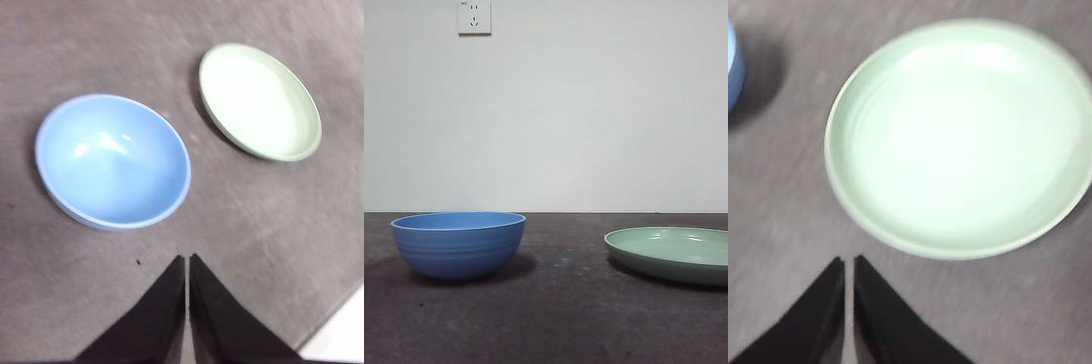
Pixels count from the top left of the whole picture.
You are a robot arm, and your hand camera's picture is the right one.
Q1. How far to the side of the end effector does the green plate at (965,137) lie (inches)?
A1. right by 3.7

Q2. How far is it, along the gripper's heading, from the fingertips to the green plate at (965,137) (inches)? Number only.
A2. 9.0

